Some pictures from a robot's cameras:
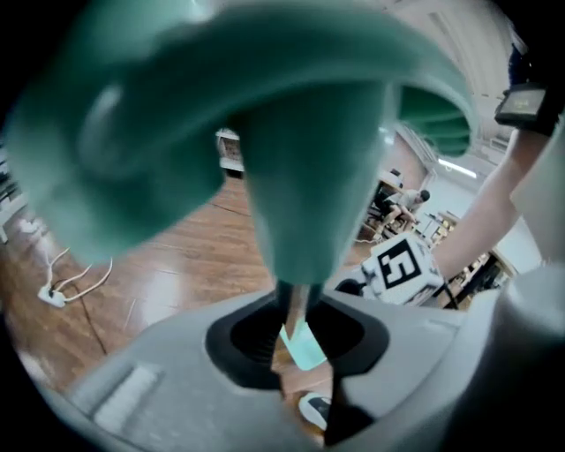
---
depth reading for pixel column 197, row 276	0.497 m
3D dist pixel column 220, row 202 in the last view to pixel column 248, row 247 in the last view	0.563 m
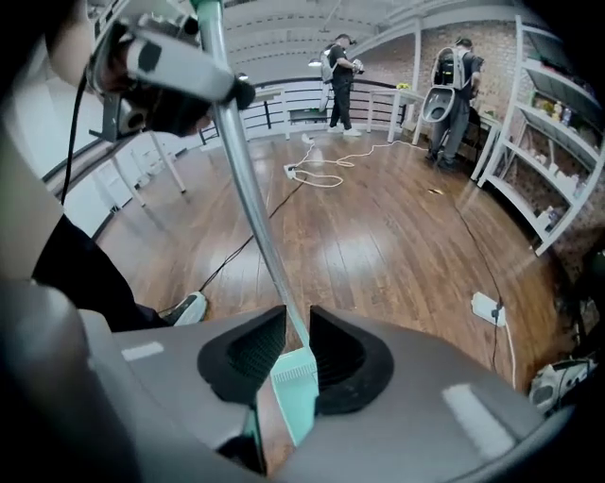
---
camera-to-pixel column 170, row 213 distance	0.863 m
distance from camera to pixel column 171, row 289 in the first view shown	0.405 m
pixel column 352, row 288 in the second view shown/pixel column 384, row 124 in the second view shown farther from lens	pixel column 384, row 124 in the second view shown
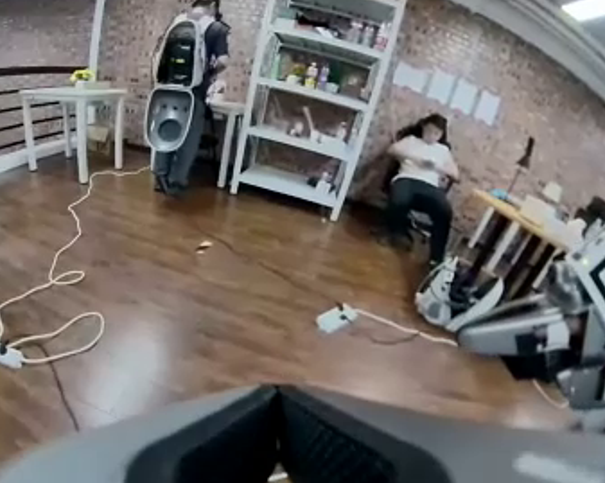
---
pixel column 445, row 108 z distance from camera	2.344 m
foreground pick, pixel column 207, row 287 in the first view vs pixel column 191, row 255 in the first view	pixel column 207, row 287 in the first view
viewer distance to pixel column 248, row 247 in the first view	0.754 m
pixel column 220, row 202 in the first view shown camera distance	1.059 m
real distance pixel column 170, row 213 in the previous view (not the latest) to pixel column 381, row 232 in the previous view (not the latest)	1.398 m
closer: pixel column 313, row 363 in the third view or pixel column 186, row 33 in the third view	pixel column 313, row 363 in the third view
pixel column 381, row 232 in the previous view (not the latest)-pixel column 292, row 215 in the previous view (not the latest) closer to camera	pixel column 381, row 232 in the previous view (not the latest)
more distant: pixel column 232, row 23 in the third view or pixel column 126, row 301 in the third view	pixel column 232, row 23 in the third view
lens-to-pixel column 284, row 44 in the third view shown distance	2.108 m
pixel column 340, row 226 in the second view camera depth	0.621 m
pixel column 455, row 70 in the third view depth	2.180 m
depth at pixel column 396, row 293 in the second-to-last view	0.406 m
